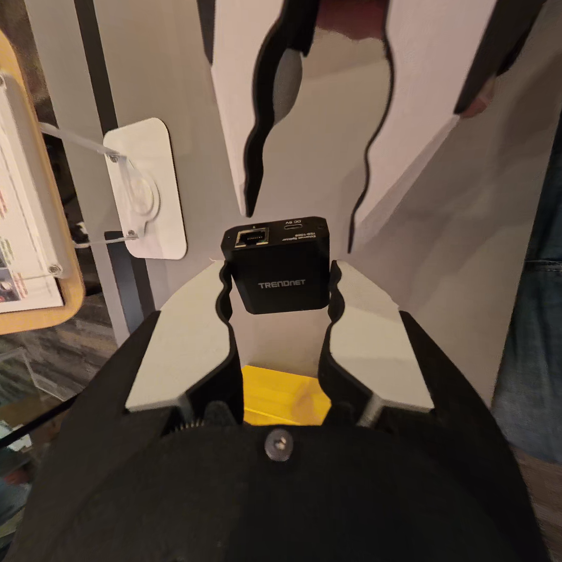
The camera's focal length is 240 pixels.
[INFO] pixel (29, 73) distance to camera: 1529 mm
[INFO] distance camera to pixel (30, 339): 2837 mm
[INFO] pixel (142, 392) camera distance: 63 mm
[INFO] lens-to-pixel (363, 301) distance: 94 mm
